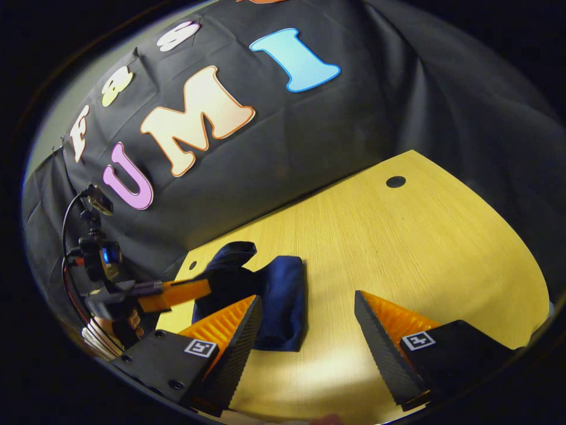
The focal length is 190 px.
Where in the image can you see a wooden table?
x=428, y=248
At what distance from the camera does the spot at pixel x=311, y=215 appear (centimetres)?
56.9
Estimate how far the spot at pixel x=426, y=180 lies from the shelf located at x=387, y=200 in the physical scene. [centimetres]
not visible
Depth to the spot at pixel x=244, y=103, please. [centimetres]
47.3
